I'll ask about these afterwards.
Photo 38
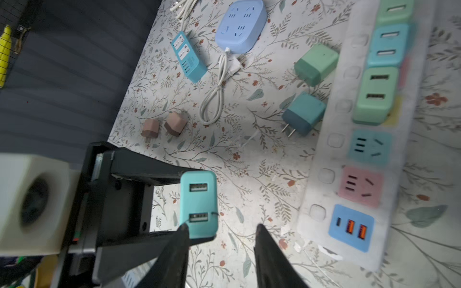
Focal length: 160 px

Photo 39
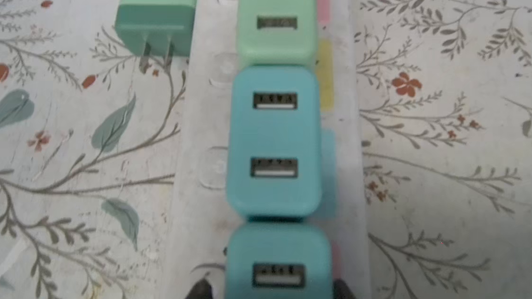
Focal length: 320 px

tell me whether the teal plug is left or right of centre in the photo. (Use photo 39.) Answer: left
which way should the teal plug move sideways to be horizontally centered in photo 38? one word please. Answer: left
